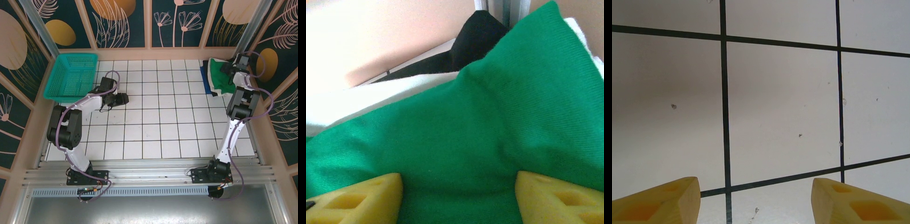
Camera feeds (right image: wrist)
please estimate depth for the surface at (671, 194)
[A] 27.8 cm
[B] 14.4 cm
[C] 7.5 cm
[D] 3.9 cm

C

Estimate the real-world distance between the bare tiled worktop at (782, 110) and the surface at (730, 109).
[A] 2.2 cm
[B] 1.3 cm
[C] 0.7 cm
[D] 4.0 cm

D

Please determine how far apart the surface at (671, 194) and the surface at (746, 221) are.
[A] 9.6 cm
[B] 15.9 cm

A

which one is more distant the bare tiled worktop at (782, 110) or the surface at (706, 9)
[A] the bare tiled worktop at (782, 110)
[B] the surface at (706, 9)

A

How far off is the surface at (746, 221) from whoever took this picture?
[A] 15.6 cm
[B] 28.6 cm

A

Between the surface at (847, 75) and the surface at (751, 22), what's the distance?
[A] 80.3 cm
[B] 19.2 cm
[C] 39.2 cm
[D] 9.4 cm

D

Can you estimate how far the surface at (829, 113) is from the surface at (706, 9)?
[A] 12.1 cm
[B] 5.7 cm
[C] 54.3 cm
[D] 25.6 cm

A

